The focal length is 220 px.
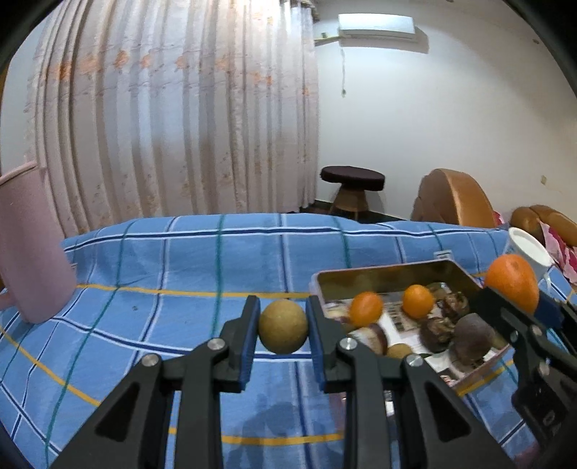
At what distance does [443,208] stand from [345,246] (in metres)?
1.253

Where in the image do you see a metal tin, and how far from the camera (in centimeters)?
(390, 276), 23.2 centimeters

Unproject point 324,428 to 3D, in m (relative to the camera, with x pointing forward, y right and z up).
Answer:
(0.121, 0.031, -0.135)

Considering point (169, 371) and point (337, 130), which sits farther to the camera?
point (337, 130)

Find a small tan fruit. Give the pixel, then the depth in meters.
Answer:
[399, 351], 0.155 meters

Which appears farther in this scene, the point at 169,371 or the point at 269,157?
the point at 269,157

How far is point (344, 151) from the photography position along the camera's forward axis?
224.5 cm

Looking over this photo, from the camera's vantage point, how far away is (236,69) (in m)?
1.034

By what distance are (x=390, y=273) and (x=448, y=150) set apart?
7.903 ft

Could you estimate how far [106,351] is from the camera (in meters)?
0.158

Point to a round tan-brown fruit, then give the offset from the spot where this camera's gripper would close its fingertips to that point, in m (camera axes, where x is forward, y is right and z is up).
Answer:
(283,327), offset (-0.030, 0.001, -0.003)

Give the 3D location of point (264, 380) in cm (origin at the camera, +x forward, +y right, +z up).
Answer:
(16.1, -1.5, -11.2)

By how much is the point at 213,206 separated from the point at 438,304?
1307 millimetres

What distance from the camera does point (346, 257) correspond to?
0.262 meters

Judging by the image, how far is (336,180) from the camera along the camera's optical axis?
1847mm

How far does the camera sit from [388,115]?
182.6 cm

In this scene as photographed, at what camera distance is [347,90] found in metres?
1.875

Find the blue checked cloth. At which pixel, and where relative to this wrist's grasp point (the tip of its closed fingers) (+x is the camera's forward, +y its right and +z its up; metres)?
[180,260], offset (0.132, -0.130, 0.017)

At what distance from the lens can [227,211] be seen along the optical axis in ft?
4.451

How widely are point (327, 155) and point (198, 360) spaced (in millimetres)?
2584

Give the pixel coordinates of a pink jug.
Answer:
[29, 245]

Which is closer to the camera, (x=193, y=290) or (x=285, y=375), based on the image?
(x=285, y=375)
